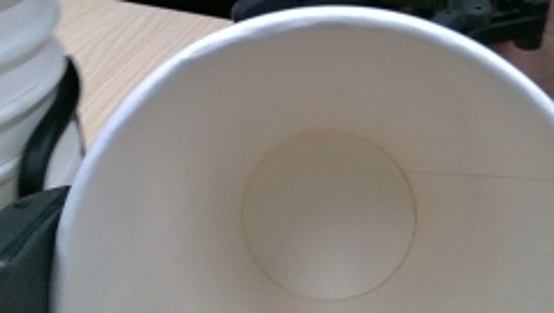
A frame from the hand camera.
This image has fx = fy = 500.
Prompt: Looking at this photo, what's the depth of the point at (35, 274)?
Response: 2.7 inches.

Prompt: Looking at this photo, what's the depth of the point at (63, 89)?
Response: 5.3 inches.

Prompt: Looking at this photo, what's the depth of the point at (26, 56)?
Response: 4.6 inches.

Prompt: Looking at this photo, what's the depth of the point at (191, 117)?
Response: 3.2 inches.

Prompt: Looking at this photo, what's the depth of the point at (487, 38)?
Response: 7.9 inches.

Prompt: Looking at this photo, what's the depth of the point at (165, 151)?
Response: 3.2 inches.

